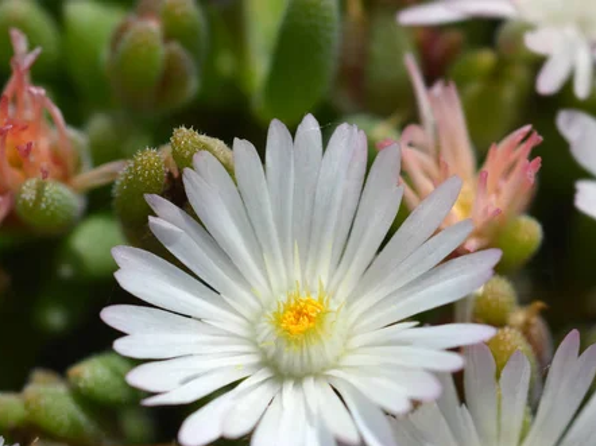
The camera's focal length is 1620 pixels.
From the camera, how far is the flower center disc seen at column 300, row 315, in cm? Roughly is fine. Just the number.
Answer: 13
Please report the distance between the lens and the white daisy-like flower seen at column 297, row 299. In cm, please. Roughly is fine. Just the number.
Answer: 13
